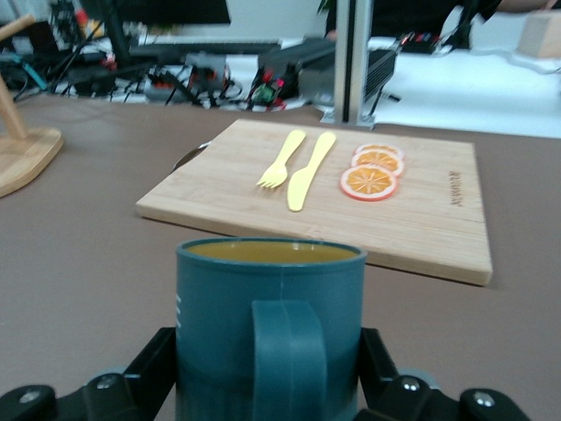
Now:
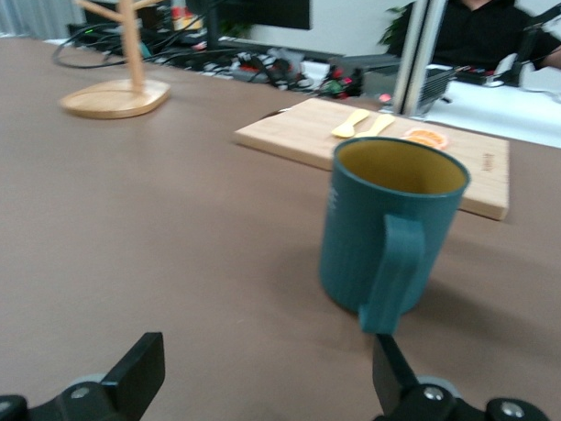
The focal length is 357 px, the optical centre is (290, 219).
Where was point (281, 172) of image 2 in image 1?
hidden
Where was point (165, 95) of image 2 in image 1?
[54, 150]
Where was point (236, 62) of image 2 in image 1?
[148, 80]
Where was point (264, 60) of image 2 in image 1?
[179, 74]
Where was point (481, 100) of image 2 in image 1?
[433, 76]
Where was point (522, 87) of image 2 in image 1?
[473, 49]
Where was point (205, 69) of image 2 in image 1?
[116, 90]
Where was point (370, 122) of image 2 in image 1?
[309, 148]
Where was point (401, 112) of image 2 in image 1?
[344, 119]
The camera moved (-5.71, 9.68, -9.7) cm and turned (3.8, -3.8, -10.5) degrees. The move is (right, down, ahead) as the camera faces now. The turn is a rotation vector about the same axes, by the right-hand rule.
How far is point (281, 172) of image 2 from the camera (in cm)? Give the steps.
Same point in image 1: hidden, so can't triangulate
Estimated depth ≈ 41.0 cm
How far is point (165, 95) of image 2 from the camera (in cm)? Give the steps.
Same point in image 1: (54, 150)
Lens distortion: small
Corrected for the turn = (54, 150) rotated by (-3.8, 3.8, 10.5) degrees = (103, 139)
Shift in x = 103 - 165 = -62 px
Pixels from centre = 103 - 290 = -187 px
Depth = (focal length × move right - pixels from centre × move ahead) / shift = (357 × (-5.71) - (-187) × (-9.7)) / (-62) = (-2038.47 - 1813.9) / (-62) = -3852.37 / (-62) = 62.1 cm
